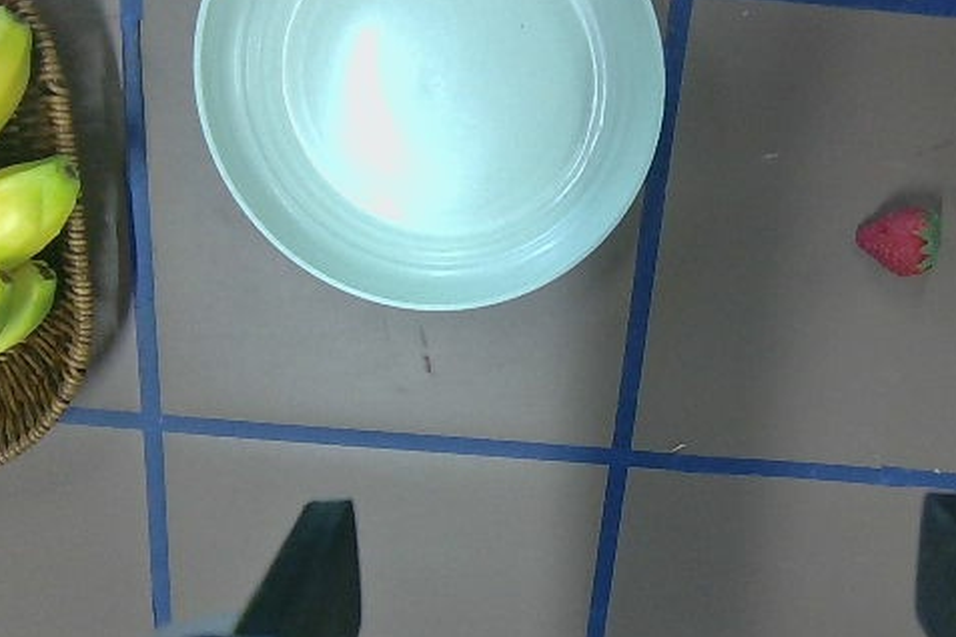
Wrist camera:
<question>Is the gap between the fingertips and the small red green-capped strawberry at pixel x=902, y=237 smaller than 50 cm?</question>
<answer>Yes.</answer>
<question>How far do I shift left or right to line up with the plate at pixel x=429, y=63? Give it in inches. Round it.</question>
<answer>Left 3 in.</answer>
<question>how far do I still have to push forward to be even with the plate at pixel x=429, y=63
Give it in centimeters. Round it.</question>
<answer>27 cm.</answer>
